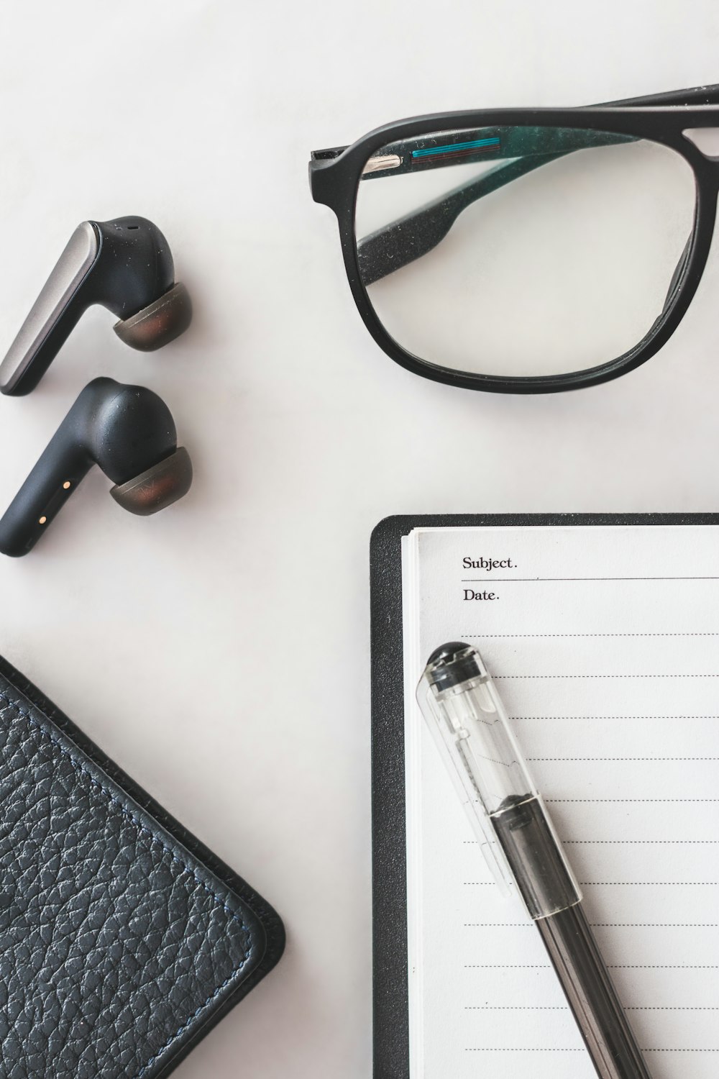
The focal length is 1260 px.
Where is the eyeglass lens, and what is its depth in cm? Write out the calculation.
Pixel: (523, 246)
Edges: (358, 256), (688, 237)
Span in the image = √((688 - 358)² + (256 - 237)²) = 331 px
Physical span ≈ 5.5 cm
Distance = focal length · physical span / span in the image = 1260 · 5.5 / 331 = 20.9 cm
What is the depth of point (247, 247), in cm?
21.4
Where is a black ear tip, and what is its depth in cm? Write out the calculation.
Pixel: (157, 485)
Edges: (122, 506), (191, 464)
Span in the image = √((191 - 122)² + (506 - 464)²) = 81 px
Physical span ≈ 1.3 cm
Distance = focal length · physical span / span in the image = 1260 · 1.3 / 81 = 20.2 cm
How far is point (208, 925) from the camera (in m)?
0.194
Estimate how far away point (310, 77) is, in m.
0.215
